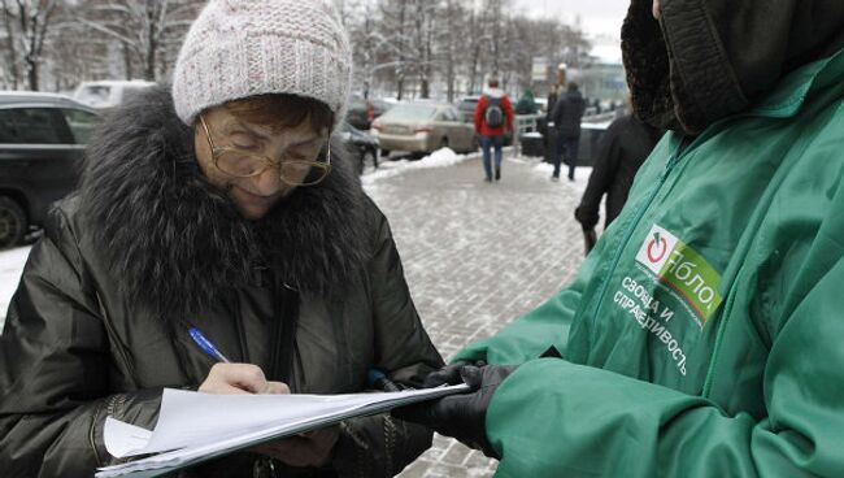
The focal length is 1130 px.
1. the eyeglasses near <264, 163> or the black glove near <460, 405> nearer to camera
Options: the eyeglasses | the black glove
the black glove
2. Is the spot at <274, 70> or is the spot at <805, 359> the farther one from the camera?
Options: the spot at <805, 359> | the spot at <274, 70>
the spot at <274, 70>
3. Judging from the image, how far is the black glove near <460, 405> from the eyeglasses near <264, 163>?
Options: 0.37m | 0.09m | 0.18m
0.37m
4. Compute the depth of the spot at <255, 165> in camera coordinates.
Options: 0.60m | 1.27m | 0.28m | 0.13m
1.27m
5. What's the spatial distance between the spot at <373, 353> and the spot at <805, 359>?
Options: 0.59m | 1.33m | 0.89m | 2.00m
0.59m
